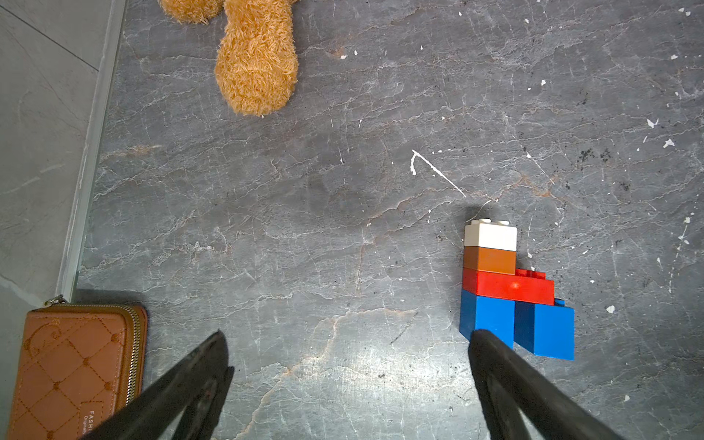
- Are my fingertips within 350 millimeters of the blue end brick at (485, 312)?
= yes
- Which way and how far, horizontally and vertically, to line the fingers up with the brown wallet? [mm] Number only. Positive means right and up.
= (-239, -119)
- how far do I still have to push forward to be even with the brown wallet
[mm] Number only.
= 78
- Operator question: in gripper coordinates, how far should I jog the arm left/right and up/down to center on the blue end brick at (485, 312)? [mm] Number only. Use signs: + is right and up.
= (112, -76)
